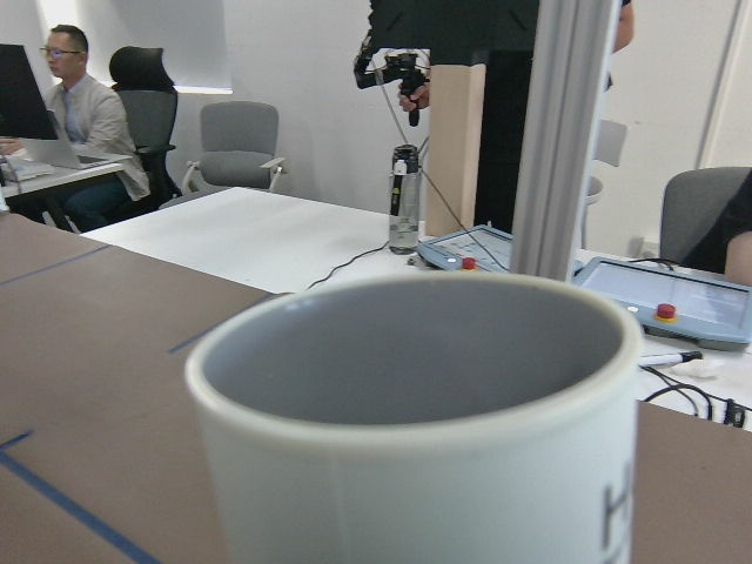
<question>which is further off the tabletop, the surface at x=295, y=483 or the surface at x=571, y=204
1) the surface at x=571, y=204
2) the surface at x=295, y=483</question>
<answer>2) the surface at x=295, y=483</answer>
